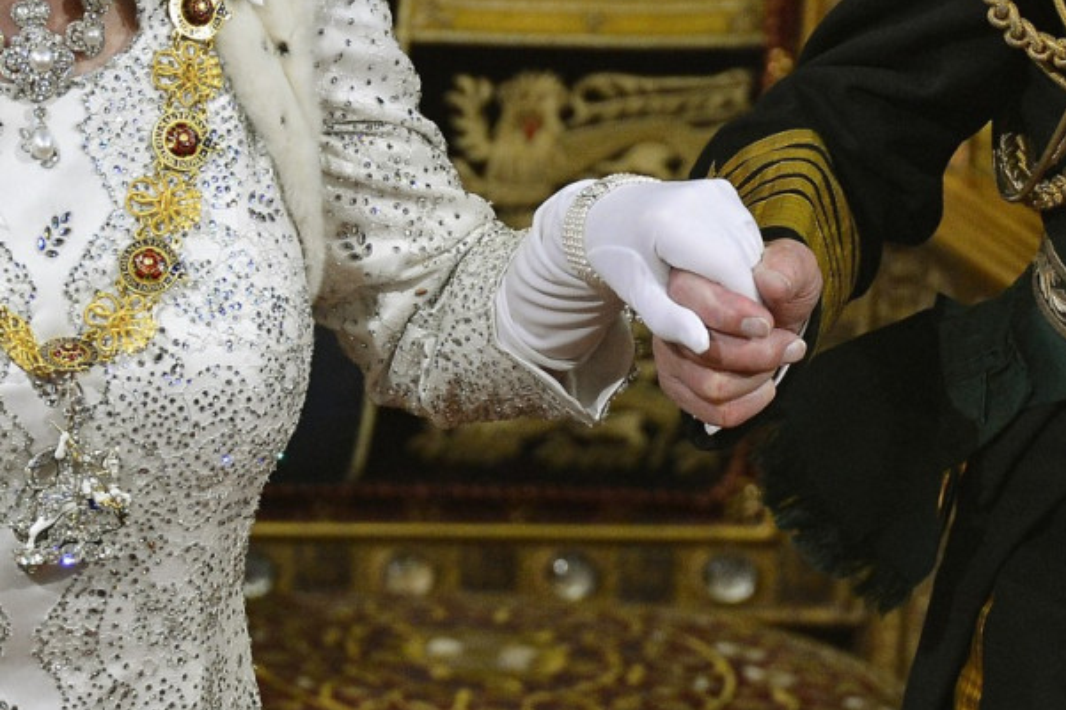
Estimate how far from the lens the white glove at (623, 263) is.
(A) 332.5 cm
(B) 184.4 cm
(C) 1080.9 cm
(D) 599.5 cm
(B) 184.4 cm
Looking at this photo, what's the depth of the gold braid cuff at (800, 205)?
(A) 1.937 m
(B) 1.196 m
(A) 1.937 m
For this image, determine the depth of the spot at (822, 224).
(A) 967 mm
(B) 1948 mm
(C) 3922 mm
(B) 1948 mm
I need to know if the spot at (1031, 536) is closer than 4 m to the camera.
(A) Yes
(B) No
(A) Yes
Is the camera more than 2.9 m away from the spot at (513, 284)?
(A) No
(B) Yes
(A) No
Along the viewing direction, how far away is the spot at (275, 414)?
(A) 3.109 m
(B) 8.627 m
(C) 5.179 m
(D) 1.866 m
(D) 1.866 m
